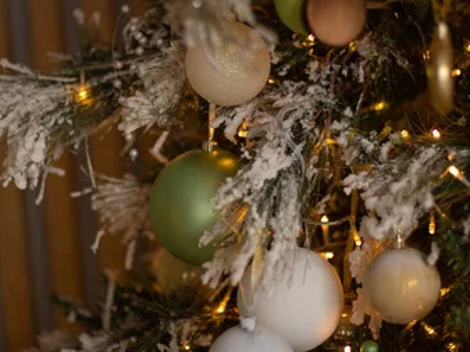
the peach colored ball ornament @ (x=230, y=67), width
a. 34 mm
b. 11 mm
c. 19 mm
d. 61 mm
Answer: d
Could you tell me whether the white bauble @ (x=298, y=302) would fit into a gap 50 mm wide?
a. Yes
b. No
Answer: b
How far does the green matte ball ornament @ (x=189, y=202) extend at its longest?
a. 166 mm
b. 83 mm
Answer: b
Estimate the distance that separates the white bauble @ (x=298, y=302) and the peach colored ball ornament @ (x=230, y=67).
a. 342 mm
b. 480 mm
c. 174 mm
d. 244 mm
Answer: c
